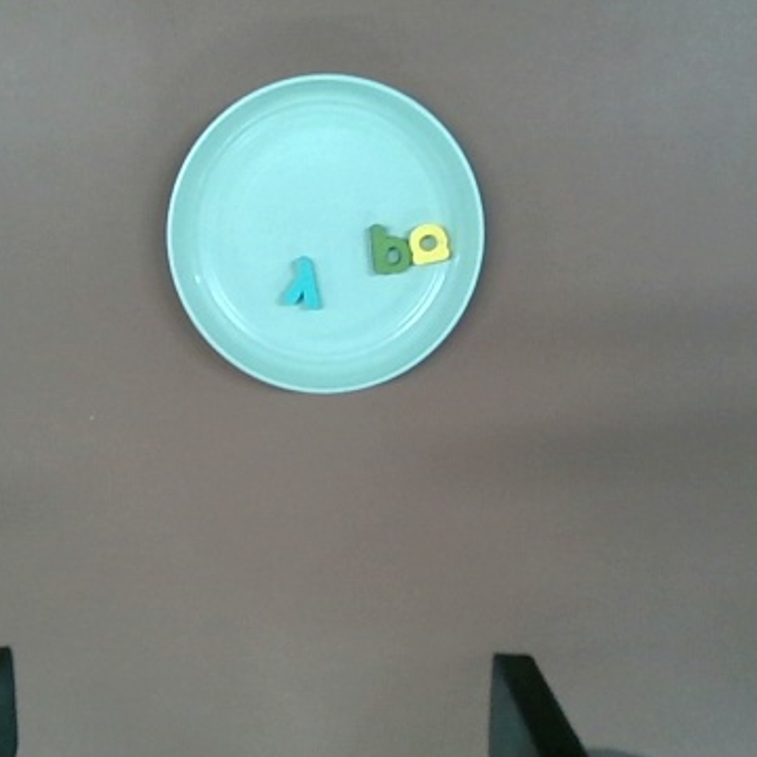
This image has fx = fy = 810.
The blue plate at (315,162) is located 40.1cm from the end effector's fingertips.
